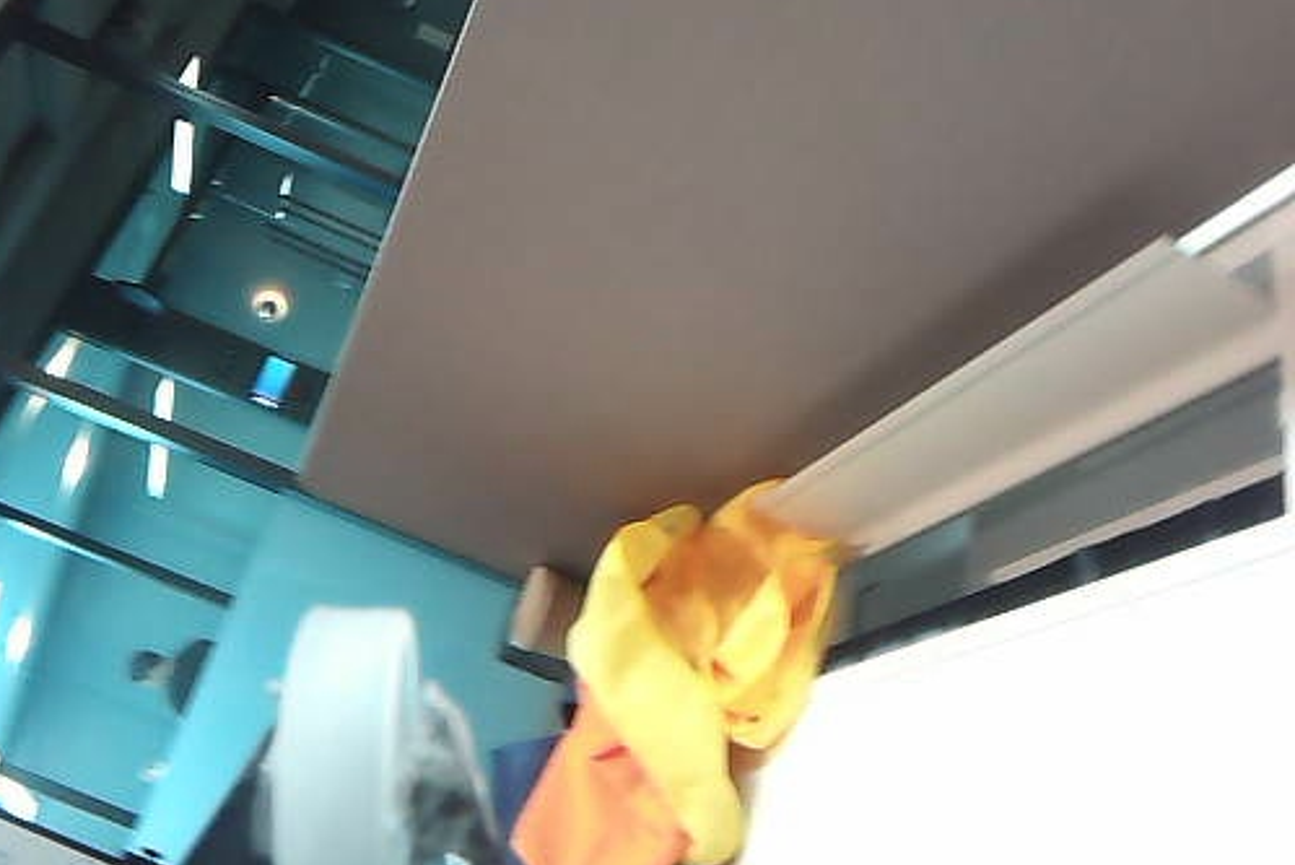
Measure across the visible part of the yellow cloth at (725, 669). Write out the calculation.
True size ≈ 14.5 cm
Edges: (584, 606), (804, 705)
Size in the image = √((804 − 584)² + (705 − 606)²) = 241 px
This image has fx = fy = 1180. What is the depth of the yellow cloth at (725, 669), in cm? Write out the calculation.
Depth = focal length × true size ÷ size in the image = 1180 × 14.5 ÷ 241 = 71.0 cm
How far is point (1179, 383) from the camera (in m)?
0.503
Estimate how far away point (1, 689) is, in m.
4.129
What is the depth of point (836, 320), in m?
0.627
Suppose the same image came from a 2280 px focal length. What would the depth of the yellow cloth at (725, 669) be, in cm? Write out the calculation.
Depth = focal length × true size ÷ size in the image = 2280 × 14.5 ÷ 241 = 137.2 cm
